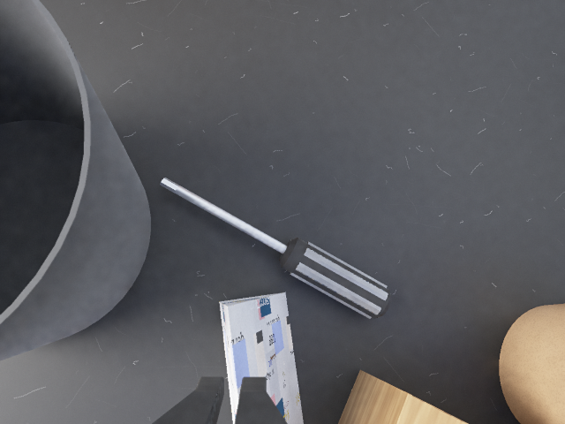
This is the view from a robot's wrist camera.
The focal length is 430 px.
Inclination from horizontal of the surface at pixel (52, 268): 89 deg
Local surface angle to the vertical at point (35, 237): 90 deg
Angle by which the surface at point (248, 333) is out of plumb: 22 deg
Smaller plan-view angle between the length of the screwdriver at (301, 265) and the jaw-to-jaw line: 28 deg
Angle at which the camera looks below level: 75 deg
